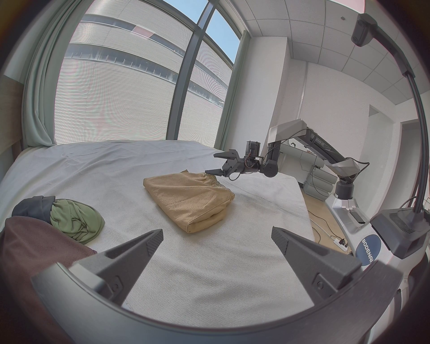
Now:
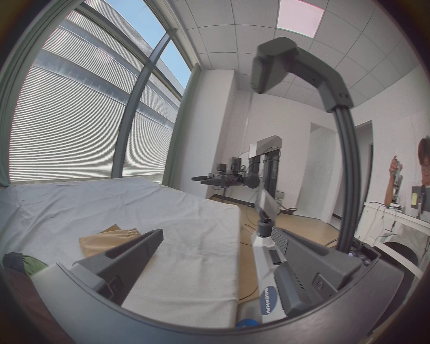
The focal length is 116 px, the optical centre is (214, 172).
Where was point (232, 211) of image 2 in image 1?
[292, 180]
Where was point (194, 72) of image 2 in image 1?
[244, 39]
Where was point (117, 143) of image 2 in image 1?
[172, 107]
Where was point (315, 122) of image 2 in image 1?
[374, 105]
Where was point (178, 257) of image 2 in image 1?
[258, 209]
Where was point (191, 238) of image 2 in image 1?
[264, 194]
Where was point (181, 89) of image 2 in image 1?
[232, 57]
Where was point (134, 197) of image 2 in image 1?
[195, 155]
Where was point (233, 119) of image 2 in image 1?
[288, 90]
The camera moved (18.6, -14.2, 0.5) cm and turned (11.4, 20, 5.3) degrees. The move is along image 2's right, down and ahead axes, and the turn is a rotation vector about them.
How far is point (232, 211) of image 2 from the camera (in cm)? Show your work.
Match in image 1: (292, 180)
Lens distortion: too large to triangulate
Estimated depth ≈ 107.2 cm
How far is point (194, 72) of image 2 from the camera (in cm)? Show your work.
Match in image 1: (244, 39)
Lens distortion: too large to triangulate
Estimated depth ≈ 194.3 cm
